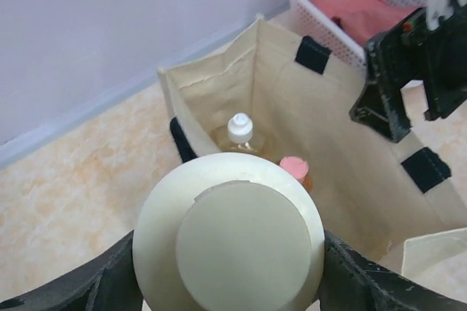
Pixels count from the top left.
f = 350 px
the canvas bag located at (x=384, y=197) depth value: 0.388 m
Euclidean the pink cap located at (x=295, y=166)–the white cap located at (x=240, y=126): 0.088 m
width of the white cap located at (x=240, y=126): 0.030 m
